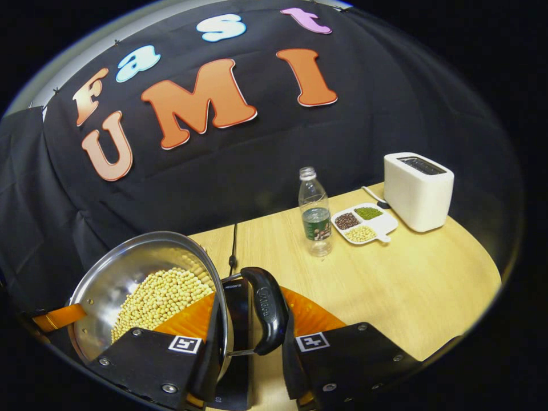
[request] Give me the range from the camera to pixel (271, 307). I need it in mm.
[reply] Its depth is about 100 mm.
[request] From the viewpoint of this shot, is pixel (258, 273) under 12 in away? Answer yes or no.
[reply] yes
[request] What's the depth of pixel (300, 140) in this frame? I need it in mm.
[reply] The depth is 598 mm.
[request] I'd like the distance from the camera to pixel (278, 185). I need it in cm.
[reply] The camera is 66.1 cm from pixel (278, 185).
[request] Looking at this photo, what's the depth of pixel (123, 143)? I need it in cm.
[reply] That's 44.7 cm.
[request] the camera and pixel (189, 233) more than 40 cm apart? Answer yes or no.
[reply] yes
